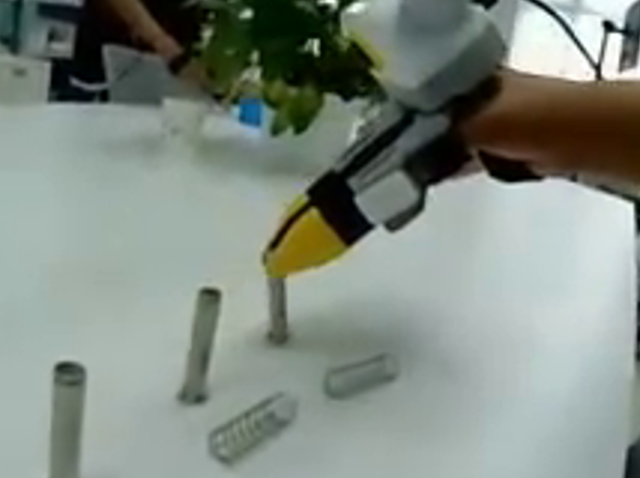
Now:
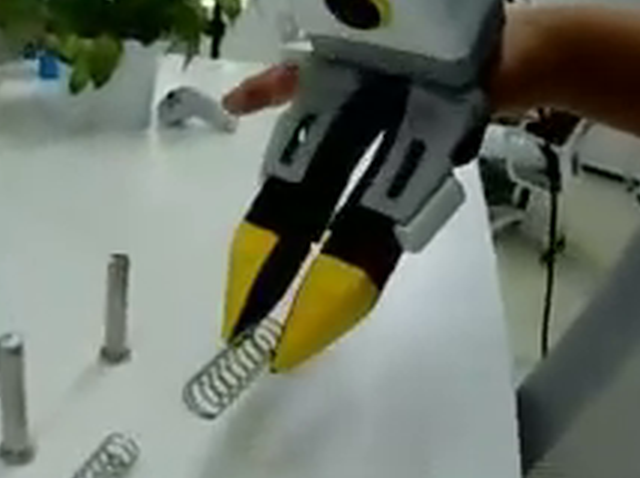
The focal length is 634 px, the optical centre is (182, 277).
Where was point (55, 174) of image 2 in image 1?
[247, 206]
